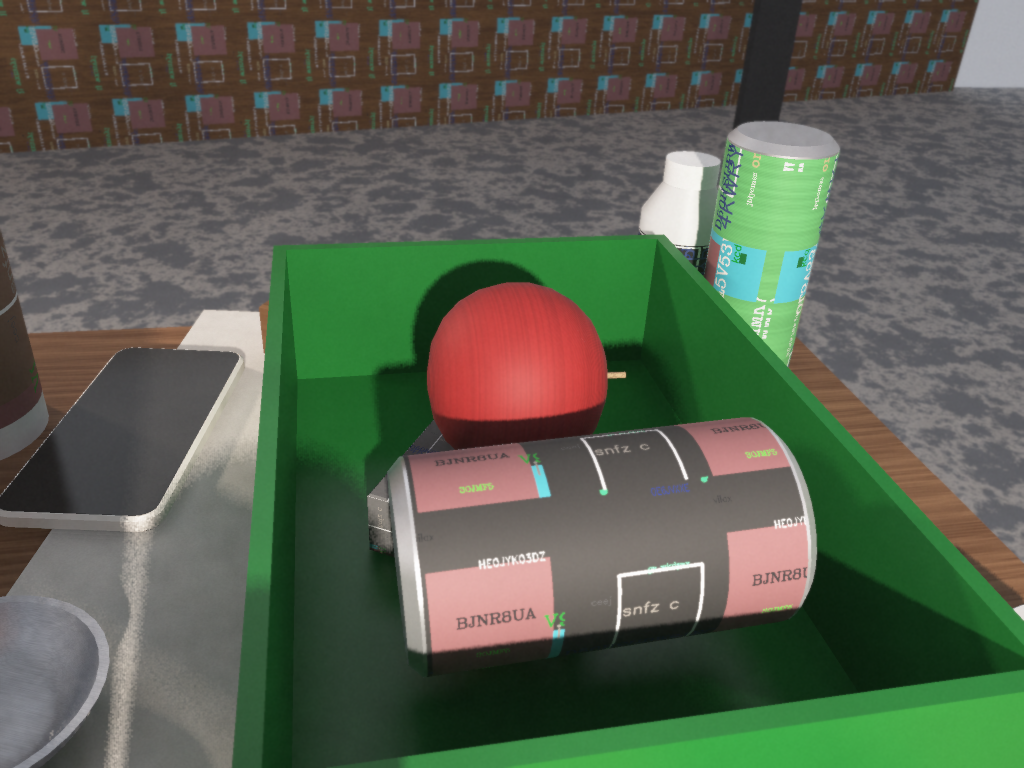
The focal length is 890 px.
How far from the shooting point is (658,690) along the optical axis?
0.30 meters

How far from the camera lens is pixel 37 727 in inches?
10.76

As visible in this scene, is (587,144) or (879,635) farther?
(587,144)

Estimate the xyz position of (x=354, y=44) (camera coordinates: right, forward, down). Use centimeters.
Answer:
(-65.0, 365.9, -140.2)

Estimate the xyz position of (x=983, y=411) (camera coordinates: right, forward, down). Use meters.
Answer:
(1.081, 2.032, 0.063)

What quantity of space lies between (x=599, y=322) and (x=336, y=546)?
0.20 m

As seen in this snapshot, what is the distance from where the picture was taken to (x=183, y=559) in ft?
1.14

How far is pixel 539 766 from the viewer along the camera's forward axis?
0.625 ft

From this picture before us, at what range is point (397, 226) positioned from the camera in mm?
2866

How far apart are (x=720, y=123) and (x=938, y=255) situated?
1646 millimetres

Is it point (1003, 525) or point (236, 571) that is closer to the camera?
point (236, 571)

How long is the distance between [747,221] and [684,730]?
0.29 meters

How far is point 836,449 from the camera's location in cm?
30.6

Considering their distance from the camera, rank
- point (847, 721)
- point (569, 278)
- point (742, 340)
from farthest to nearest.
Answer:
1. point (569, 278)
2. point (742, 340)
3. point (847, 721)

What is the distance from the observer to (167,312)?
2266 mm

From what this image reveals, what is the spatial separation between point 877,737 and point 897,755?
11mm

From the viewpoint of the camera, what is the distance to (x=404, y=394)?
0.45 meters
